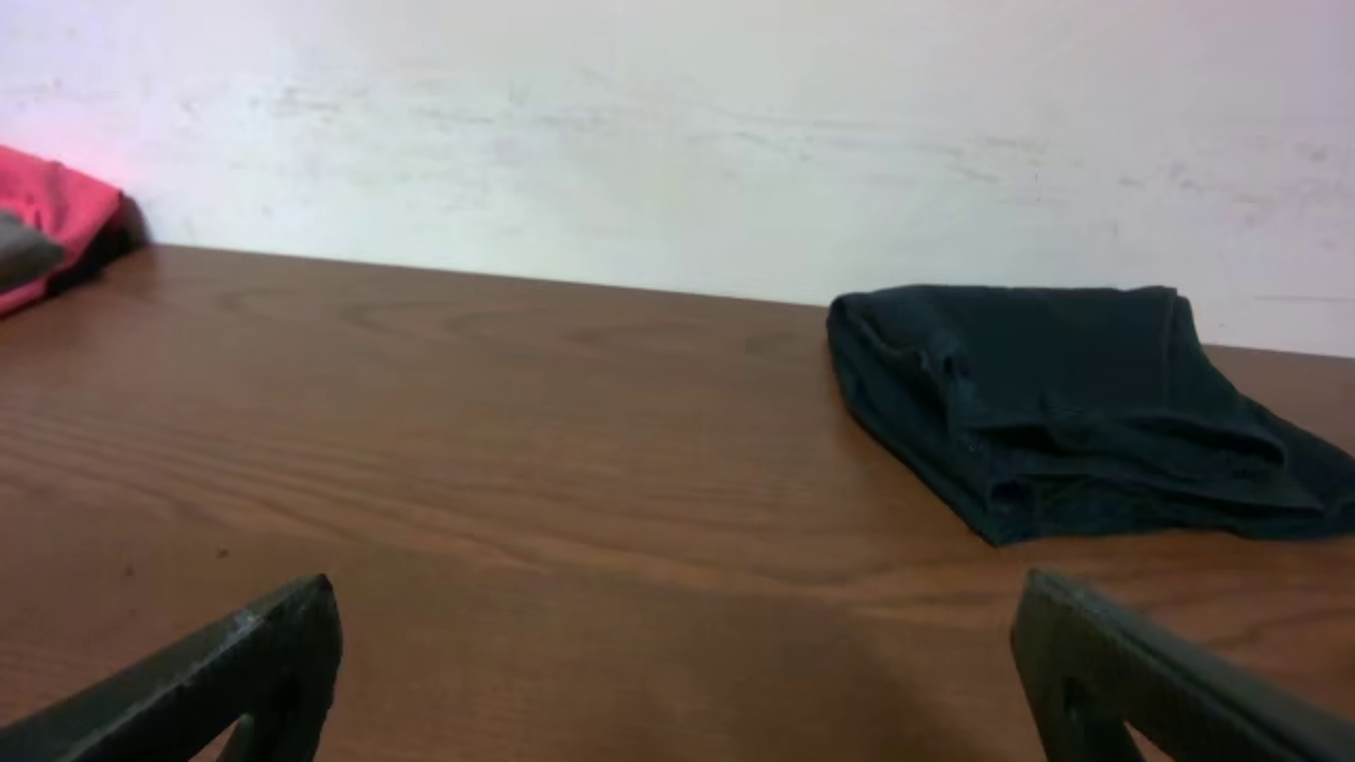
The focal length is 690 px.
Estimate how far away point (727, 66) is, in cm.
52.7
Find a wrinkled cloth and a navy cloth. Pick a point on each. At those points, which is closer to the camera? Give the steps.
Wrinkled cloth: at (68, 204), depth ≈ 60.3 cm
Navy cloth: at (1046, 468), depth ≈ 36.9 cm
Comparison: 36.9 < 60.3
Closer: navy cloth
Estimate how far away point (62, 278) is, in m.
0.576
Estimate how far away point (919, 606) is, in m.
0.321
